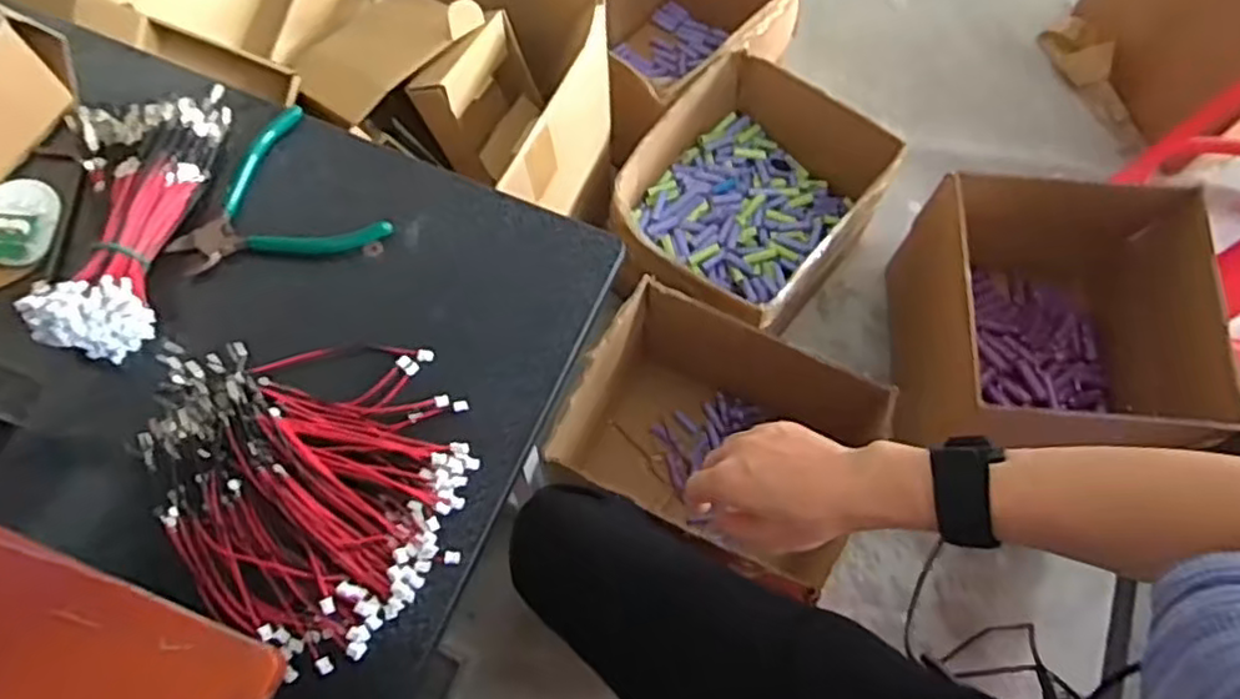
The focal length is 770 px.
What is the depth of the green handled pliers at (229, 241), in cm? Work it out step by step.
Opposite edges: (165, 253), (304, 114)
True size across the view ≈ 11.8 cm
Size in pixels = √((304 - 165)² + (253 - 114)²) = 197 px
Depth = focal length · true size / size in pixels = 770 · 11.8 / 197 = 46.1 cm
